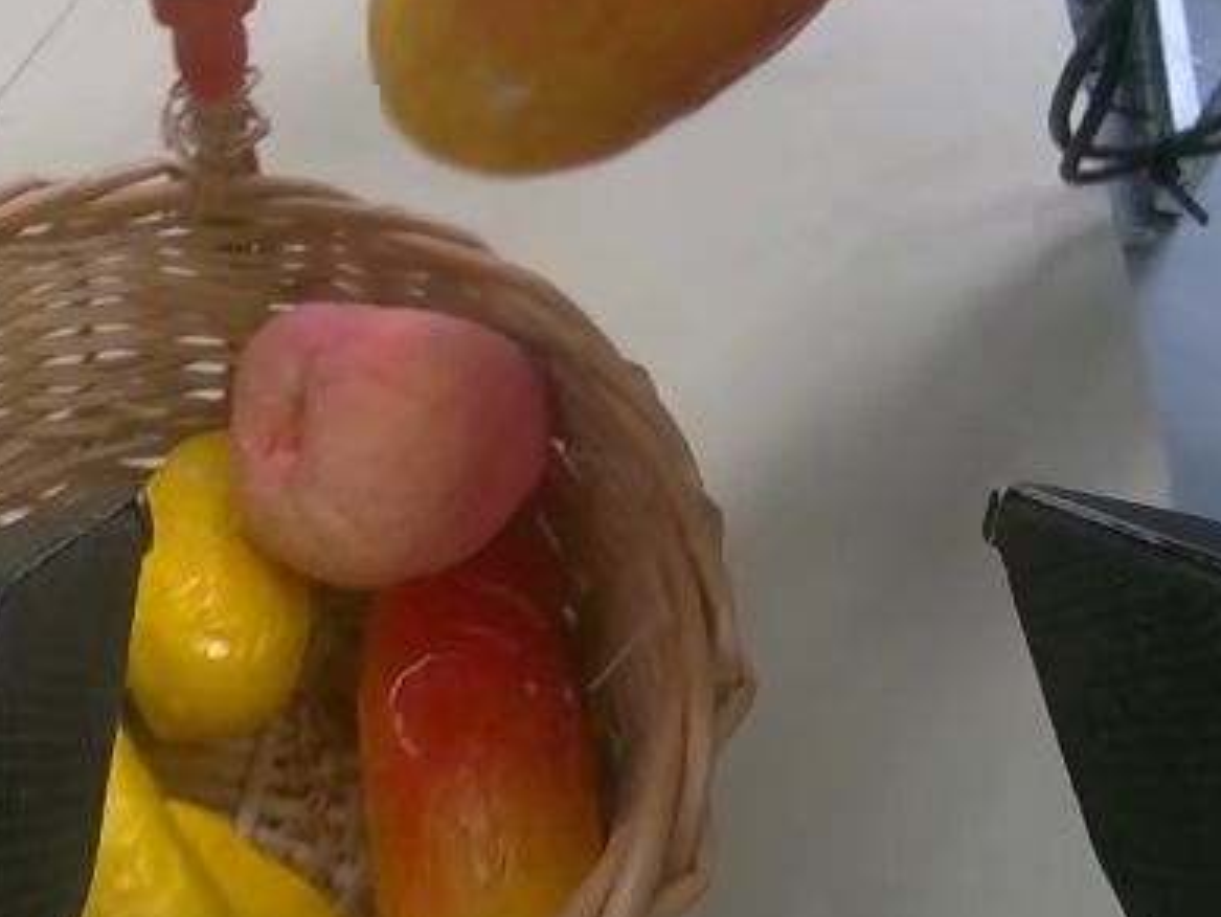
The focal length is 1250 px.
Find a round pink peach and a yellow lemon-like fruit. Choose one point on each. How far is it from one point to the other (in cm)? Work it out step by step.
Round pink peach: at (390, 428), depth ≈ 24.1 cm
Yellow lemon-like fruit: at (224, 617), depth ≈ 25.5 cm
Gap across the image ≈ 5.2 cm
Depth gap = 25.5 - 24.1 = 1.4 cm
Straight-line distance = √(gap across the image² + depth gap²) = √(5.2² + 1.4²) = 5.4 cm
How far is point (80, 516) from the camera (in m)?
0.090
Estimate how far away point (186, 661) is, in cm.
25.5
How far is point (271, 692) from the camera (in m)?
0.261
